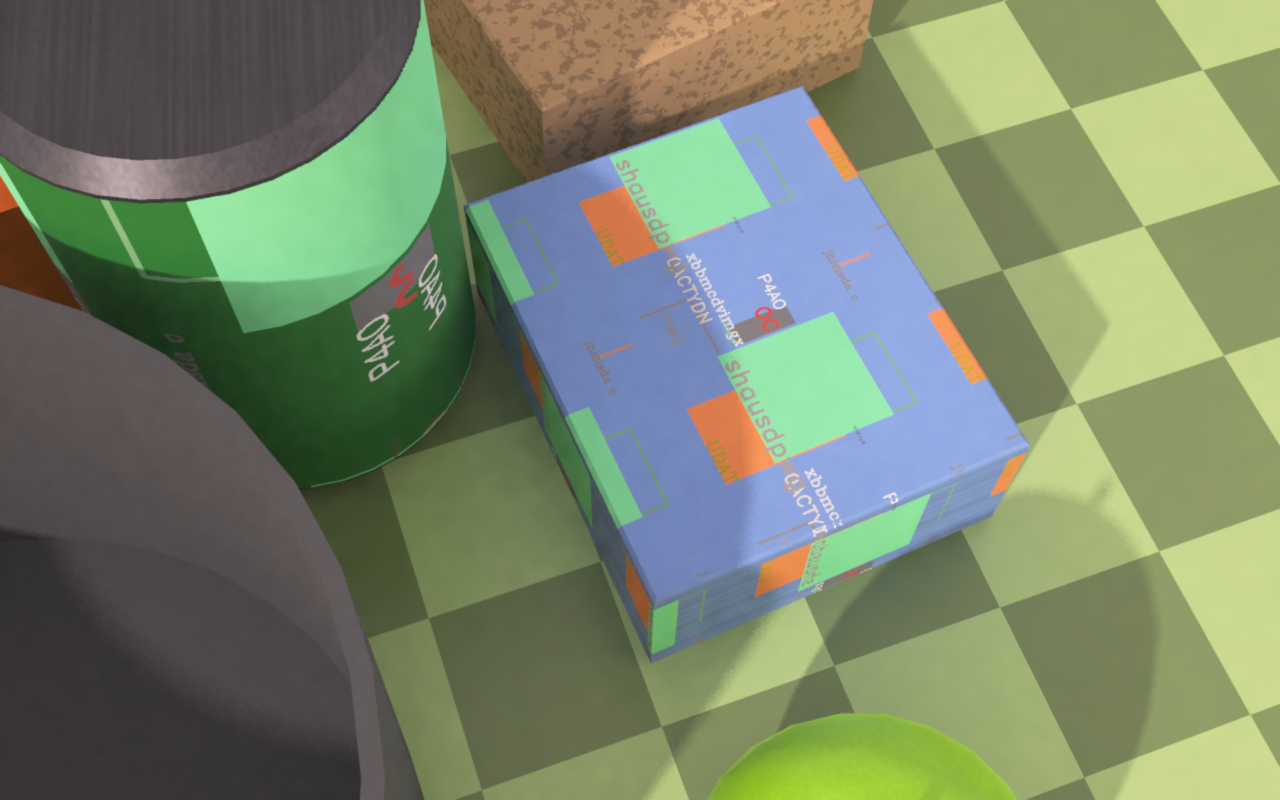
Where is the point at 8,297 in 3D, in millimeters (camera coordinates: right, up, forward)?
(-94, 15, 223)

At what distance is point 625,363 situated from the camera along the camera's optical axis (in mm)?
288

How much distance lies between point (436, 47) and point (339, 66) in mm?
145

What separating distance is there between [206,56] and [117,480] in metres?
0.087

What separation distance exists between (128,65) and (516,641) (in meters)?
0.133

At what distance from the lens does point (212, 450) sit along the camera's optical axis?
23.0 centimetres

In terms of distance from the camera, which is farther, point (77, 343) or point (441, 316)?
point (441, 316)

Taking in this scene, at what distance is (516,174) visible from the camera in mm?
352

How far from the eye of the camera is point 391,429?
0.301 m

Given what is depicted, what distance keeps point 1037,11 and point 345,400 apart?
20.6cm

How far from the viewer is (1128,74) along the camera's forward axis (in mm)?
368

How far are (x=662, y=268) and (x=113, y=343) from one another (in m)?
0.115

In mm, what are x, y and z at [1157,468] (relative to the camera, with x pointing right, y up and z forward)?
(110, -14, 318)

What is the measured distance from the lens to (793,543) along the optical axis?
272 millimetres

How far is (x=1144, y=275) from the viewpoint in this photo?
0.340 m

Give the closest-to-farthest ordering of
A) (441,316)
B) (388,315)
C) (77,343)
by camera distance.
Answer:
(77,343)
(388,315)
(441,316)

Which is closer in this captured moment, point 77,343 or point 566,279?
point 77,343

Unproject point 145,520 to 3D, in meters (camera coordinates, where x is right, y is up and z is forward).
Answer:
(-0.095, -0.023, 0.288)

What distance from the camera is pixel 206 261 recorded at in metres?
0.234

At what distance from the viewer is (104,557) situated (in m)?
0.301

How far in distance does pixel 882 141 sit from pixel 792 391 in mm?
98

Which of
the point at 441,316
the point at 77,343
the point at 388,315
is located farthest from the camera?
the point at 441,316
